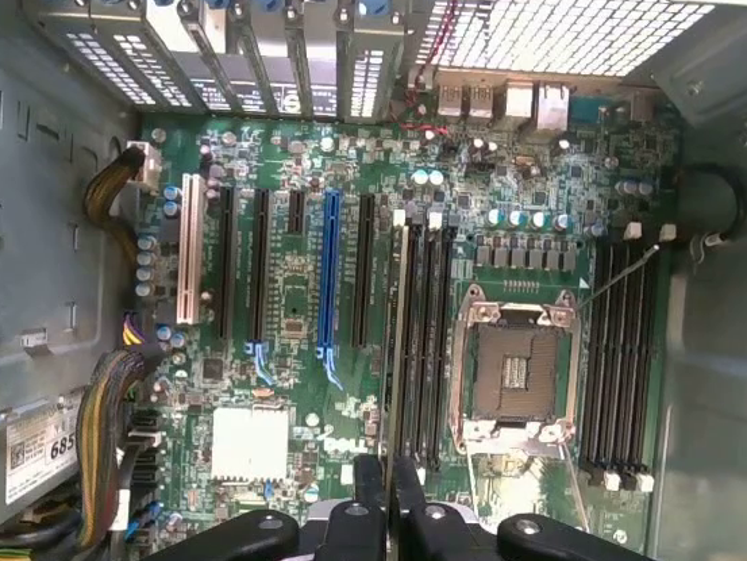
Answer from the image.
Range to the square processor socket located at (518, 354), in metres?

Roughly 0.320 metres from the viewpoint.

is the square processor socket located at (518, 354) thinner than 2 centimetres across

No

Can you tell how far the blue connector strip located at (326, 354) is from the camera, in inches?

Somewhere near 12.1 inches.

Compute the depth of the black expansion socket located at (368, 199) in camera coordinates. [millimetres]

It's roughly 306 millimetres from the lens.

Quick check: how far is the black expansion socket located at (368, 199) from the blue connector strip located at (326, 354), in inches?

I get 3.7 inches.

